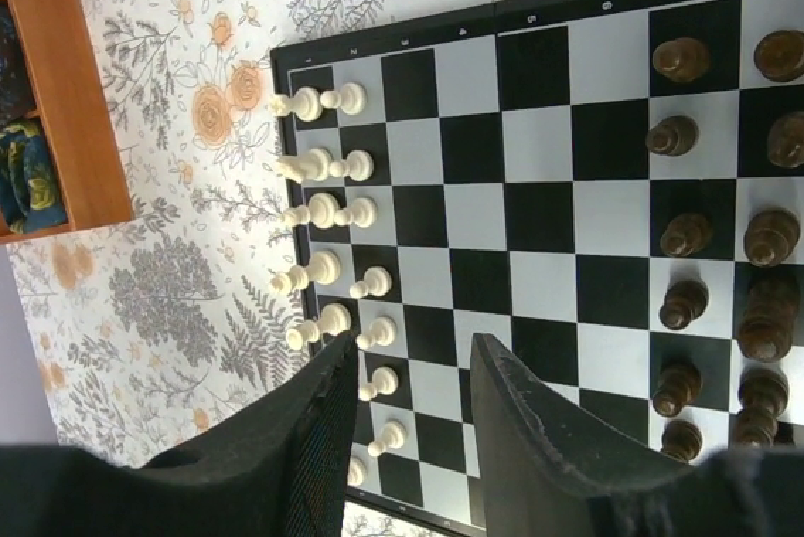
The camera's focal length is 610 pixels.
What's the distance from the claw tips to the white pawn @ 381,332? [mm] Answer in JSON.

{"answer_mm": 184}

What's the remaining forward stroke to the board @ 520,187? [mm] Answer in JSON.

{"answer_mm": 123}

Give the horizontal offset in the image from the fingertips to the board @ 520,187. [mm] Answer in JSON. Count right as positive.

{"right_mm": 46}

